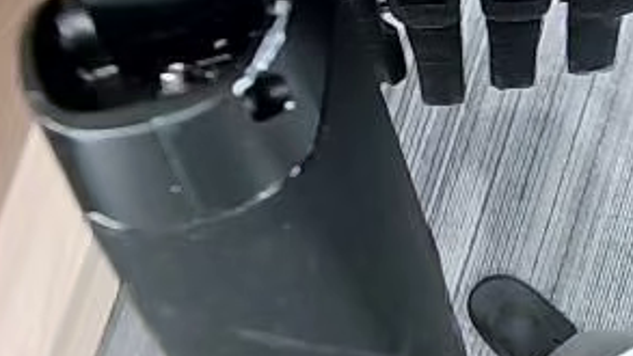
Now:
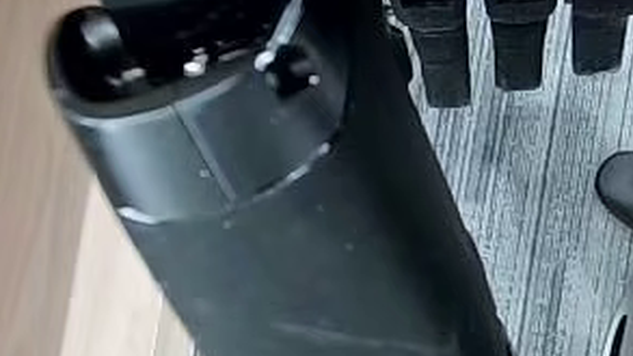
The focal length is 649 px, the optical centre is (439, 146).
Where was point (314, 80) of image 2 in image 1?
moved
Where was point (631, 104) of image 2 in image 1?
[547, 230]
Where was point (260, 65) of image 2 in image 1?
moved
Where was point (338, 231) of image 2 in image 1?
moved
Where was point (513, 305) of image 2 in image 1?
out of view
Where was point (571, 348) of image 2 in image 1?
out of view
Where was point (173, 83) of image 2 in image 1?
on the gripper
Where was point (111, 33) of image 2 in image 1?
on the gripper
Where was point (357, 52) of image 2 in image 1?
on the gripper
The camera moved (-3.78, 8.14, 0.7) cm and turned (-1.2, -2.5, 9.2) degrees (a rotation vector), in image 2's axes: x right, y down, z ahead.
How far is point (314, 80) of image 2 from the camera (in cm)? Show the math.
Same point in image 1: it moved, so can't triangulate
Depth ≈ 6.2 cm
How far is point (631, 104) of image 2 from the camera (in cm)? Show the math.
Same point in image 1: (547, 230)
Lens distortion: small
Corrected for the turn = (547, 230) rotated by (1.2, 2.5, -9.2) degrees = (587, 196)
Shift in y = 196 - 104 = 92 px
Pixels from centre = 196 - 146 = 50 px
Depth = (focal length × move down - pixels from centre × move ahead) / shift = (649 × 8.14 - 50 × 0.7) / 92 = (5282.86 - 35) / 92 = 5247.86 / 92 = 57.0 cm
